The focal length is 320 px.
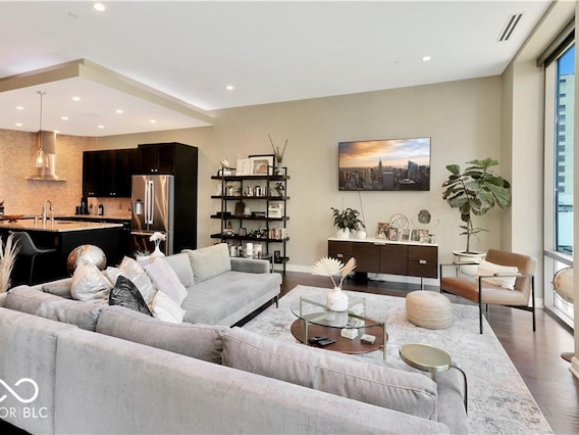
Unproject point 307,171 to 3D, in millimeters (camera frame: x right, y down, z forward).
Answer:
(341, -903, 6165)

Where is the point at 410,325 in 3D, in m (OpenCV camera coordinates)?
(1.33, 1.18, 3.53)

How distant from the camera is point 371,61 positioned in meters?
4.47

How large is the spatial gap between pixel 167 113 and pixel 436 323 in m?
5.51

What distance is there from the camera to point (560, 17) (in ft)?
11.0

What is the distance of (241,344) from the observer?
1.33m

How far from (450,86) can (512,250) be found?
276cm

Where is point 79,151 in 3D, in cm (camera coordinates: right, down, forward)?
(-550, -172, 810)

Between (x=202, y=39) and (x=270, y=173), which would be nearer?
(x=202, y=39)

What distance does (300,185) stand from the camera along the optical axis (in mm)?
6220

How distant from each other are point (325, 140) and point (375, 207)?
1578 millimetres

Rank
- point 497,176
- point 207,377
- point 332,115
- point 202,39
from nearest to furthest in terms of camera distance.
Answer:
point 207,377
point 202,39
point 497,176
point 332,115

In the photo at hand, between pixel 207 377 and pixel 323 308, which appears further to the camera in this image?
pixel 323 308

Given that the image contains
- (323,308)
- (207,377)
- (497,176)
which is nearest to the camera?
(207,377)

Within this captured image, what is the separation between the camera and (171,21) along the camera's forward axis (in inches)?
134

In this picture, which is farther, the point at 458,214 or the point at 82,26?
the point at 458,214

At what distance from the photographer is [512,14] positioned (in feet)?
11.2

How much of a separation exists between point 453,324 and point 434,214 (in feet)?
7.38

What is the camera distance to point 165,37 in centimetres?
371

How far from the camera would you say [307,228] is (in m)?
6.16

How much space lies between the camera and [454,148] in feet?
17.2

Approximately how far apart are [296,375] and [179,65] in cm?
464

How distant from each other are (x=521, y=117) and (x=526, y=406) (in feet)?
12.3
